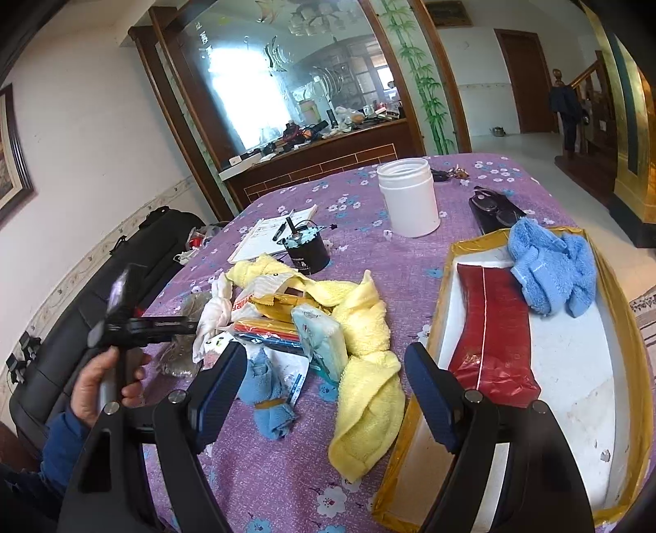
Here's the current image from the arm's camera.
How far does the camera sit from the red packet at (492, 328) in m? Round it. -> About 0.18 m
How far does the camera sit from the yellow towel at (365, 361) in m? Round it. -> About 0.21 m
How far does the camera sit from the tissue pack at (320, 332) in m? Round it. -> About 0.19 m
How far does the camera sit from the white jar at (408, 197) in m? Round it. -> About 0.33 m
How far does the camera sit from point (109, 260) in m? Round it. -> About 1.10 m
How far does the camera sit from the black cup at (306, 250) in m? Round it. -> About 0.38 m
